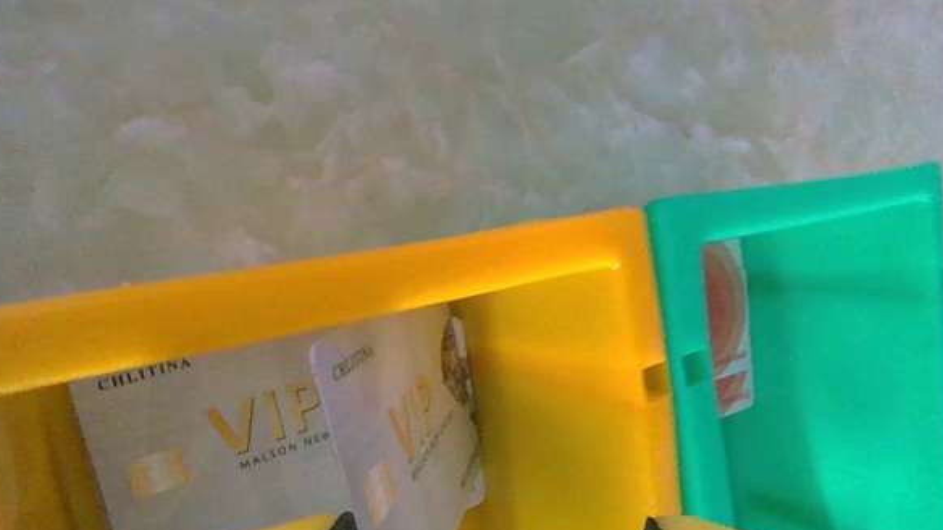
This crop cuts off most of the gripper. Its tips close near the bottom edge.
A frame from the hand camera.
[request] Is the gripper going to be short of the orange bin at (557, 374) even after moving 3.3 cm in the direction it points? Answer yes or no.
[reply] Yes
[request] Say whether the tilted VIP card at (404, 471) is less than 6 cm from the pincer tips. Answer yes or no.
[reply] Yes
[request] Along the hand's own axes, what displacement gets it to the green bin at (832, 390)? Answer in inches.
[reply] 4.6 in right, then 2.4 in down, then 4.4 in forward
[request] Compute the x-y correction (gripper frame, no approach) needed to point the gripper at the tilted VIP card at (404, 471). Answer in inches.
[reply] 0.8 in left, then 0.8 in down
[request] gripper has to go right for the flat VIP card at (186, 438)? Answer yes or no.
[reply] No
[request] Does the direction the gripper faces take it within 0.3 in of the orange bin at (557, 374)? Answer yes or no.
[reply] No
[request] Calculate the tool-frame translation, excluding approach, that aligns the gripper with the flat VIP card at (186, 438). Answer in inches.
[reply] 2.8 in left, then 0.9 in down
